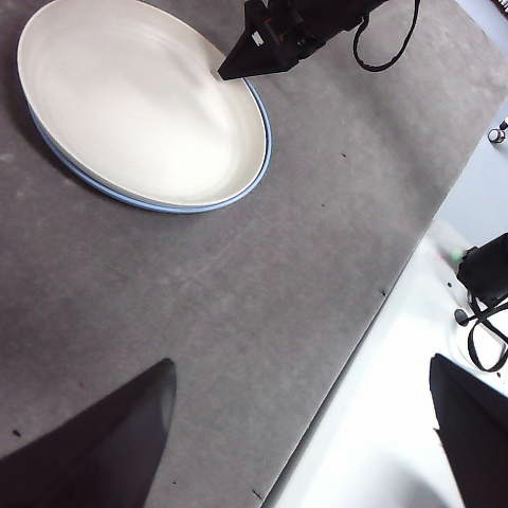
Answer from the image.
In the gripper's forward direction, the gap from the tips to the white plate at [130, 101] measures 32.7cm.
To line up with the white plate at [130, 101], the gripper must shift left.
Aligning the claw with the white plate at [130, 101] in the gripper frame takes 14.9cm to the left and 5.0cm up.
